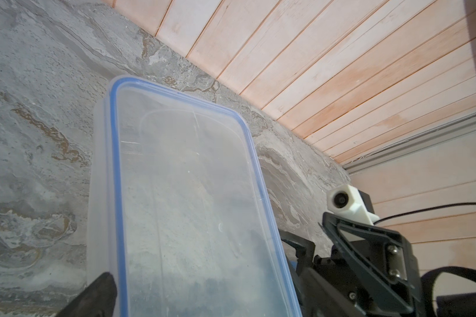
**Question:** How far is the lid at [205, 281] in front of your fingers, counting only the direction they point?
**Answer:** 8.1 cm

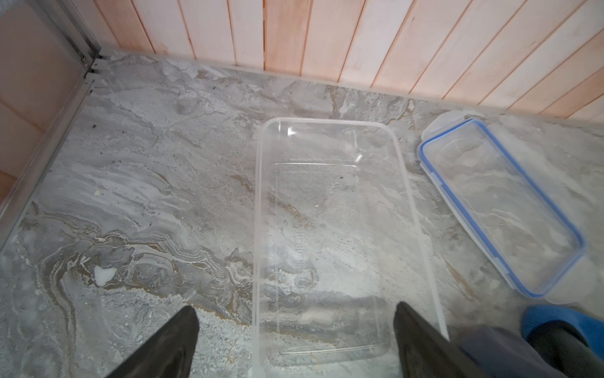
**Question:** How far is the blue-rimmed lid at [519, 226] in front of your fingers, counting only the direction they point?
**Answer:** 18.7 cm

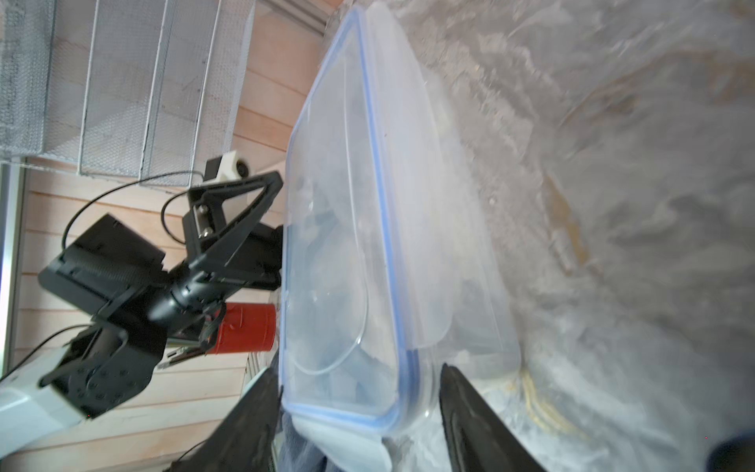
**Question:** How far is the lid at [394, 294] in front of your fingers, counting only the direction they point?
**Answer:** 0.5 cm

